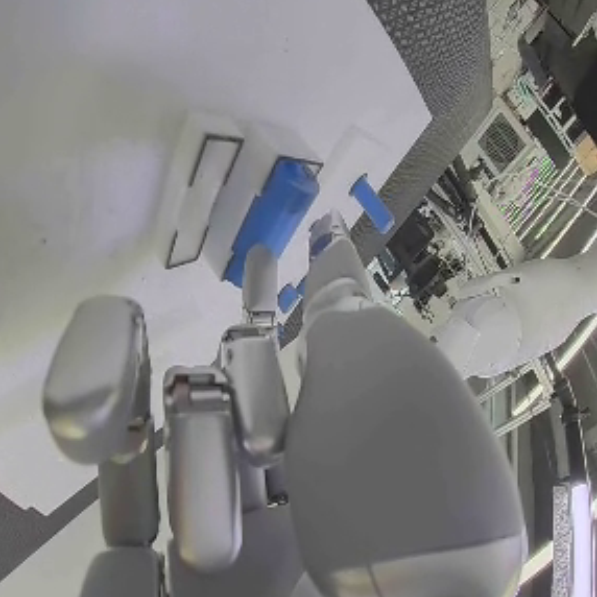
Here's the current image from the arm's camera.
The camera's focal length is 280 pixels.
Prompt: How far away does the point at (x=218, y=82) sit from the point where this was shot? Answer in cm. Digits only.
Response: 8.9

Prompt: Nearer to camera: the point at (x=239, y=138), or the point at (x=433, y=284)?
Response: point at (x=239, y=138)

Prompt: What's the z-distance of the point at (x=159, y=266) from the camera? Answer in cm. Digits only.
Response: 13.1

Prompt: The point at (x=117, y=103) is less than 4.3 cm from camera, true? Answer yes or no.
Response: no

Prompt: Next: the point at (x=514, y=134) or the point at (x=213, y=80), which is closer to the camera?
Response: point at (x=213, y=80)

